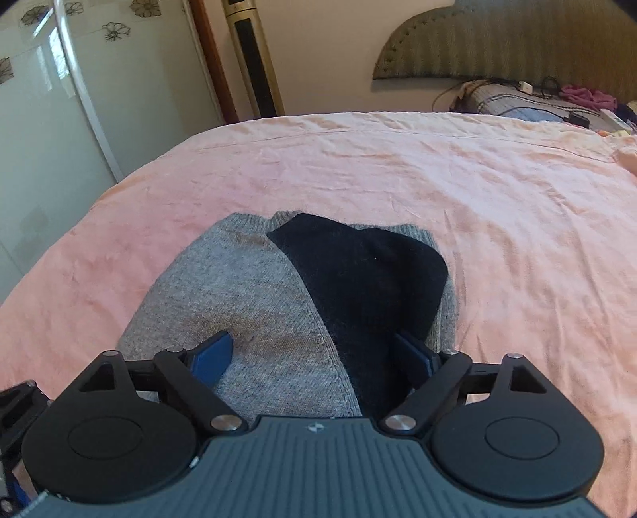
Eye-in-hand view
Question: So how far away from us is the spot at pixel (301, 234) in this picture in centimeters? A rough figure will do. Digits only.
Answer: 18

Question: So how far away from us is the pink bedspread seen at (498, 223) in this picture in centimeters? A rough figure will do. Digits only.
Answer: 22

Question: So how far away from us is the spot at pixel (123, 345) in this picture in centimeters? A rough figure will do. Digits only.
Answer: 14

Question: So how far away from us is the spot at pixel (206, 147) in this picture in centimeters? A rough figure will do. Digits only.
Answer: 57

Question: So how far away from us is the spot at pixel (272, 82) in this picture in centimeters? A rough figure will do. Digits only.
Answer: 103

